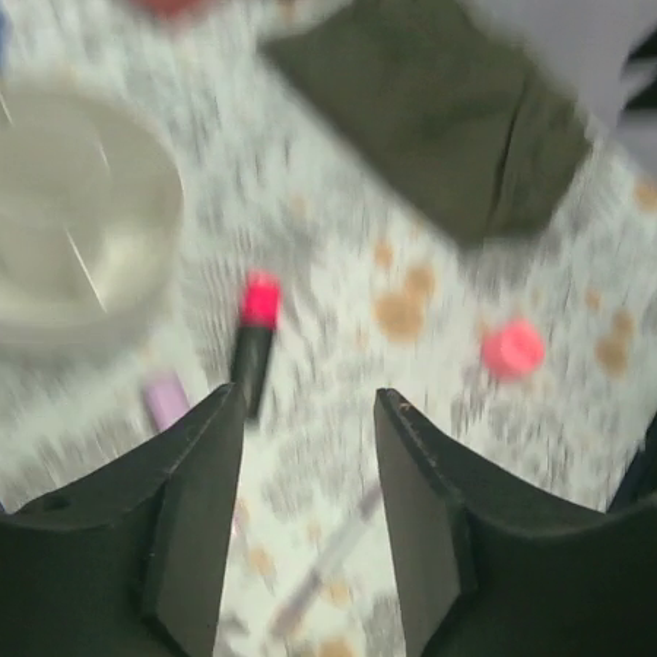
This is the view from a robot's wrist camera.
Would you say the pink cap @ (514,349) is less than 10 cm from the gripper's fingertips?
No
